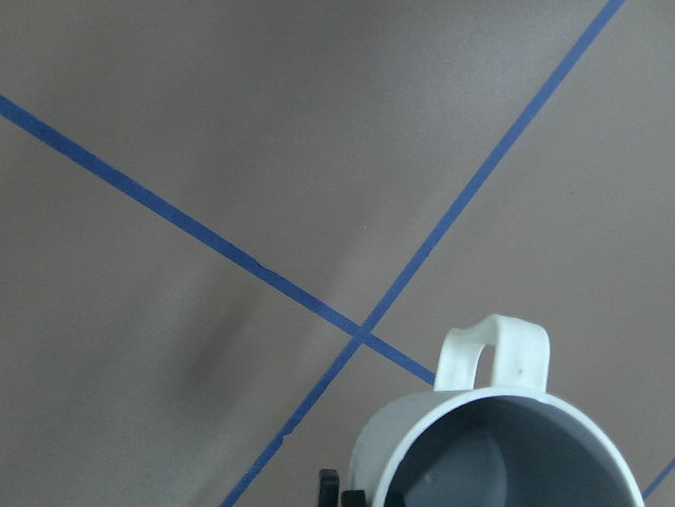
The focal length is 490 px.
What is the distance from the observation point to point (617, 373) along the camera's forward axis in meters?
0.452

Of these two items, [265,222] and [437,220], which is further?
[437,220]

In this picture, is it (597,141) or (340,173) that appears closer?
(340,173)

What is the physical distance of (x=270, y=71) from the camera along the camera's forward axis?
30.4 centimetres

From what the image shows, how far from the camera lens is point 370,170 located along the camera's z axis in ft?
1.111

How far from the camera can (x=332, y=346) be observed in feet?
1.223

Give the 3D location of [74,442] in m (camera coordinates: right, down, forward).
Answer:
(-0.187, 0.131, 0.346)

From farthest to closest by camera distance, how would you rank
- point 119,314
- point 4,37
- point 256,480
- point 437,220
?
1. point 256,480
2. point 437,220
3. point 119,314
4. point 4,37

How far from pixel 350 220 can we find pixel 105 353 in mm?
190

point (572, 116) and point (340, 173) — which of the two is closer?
point (340, 173)

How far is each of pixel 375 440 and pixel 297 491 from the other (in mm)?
262

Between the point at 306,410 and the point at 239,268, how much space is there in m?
0.129

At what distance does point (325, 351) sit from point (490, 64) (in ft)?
0.773

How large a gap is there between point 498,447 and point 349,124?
0.213 metres

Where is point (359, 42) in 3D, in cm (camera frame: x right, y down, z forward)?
(1.3, -13.5, 31.1)

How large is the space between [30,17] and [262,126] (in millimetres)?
138

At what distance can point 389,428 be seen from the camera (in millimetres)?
179

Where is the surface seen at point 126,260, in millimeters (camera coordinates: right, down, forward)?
(-137, 3, 318)

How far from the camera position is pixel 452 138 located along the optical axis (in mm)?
346

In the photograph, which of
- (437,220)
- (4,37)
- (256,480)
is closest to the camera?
(4,37)

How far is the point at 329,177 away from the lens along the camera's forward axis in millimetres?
333

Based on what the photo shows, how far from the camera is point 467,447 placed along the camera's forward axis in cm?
22.6

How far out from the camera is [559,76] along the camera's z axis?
0.350 meters
